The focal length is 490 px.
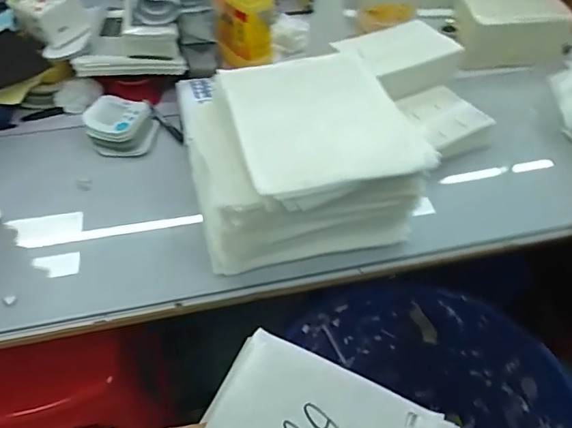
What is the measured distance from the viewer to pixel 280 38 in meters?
1.002

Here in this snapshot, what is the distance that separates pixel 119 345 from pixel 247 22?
738 mm

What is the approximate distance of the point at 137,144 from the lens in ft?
2.660

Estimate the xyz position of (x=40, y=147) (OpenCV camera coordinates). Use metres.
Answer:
(-0.415, -0.113, 0.821)

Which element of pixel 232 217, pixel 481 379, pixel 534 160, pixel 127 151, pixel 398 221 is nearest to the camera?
pixel 232 217

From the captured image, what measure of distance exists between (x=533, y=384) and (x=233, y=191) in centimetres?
63.7

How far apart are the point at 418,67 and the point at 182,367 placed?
2.687ft

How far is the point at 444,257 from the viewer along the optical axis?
725mm

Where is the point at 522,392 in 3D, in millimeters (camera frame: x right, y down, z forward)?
(423, 319, 868)

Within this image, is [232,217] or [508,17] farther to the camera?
[508,17]

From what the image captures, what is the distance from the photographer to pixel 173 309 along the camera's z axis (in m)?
0.659

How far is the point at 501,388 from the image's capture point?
916 mm

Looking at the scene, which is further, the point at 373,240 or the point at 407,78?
the point at 407,78

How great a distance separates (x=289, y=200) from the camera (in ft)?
1.855

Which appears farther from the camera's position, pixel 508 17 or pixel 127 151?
pixel 508 17

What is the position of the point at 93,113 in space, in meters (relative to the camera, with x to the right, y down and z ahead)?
(-0.331, -0.173, 0.834)

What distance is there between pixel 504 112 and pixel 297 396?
94.2 cm

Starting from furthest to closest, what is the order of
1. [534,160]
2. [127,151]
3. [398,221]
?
[534,160], [127,151], [398,221]

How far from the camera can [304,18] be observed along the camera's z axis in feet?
3.502

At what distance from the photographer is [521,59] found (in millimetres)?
1049

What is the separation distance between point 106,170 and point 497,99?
0.823 metres

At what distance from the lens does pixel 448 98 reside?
890 millimetres

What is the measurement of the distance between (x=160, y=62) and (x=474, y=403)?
2.992 feet
